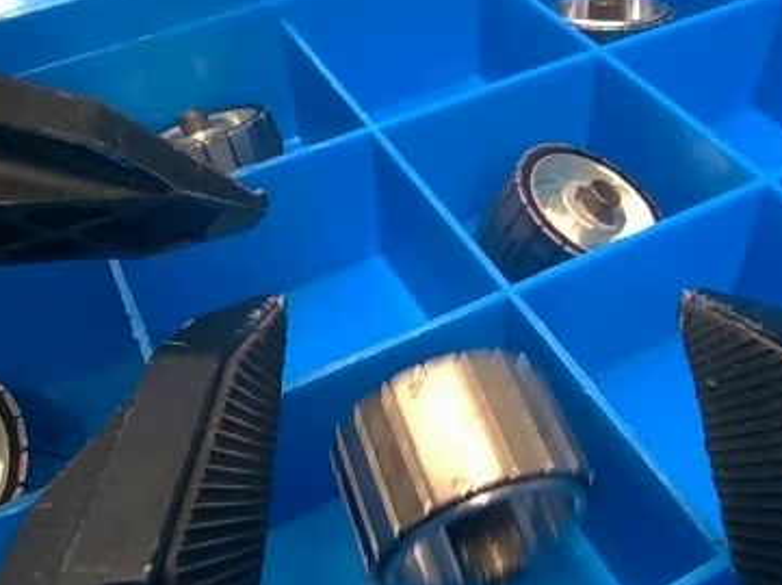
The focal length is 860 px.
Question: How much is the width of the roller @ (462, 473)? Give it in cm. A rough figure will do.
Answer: 4

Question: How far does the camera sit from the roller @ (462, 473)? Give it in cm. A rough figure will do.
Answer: 12

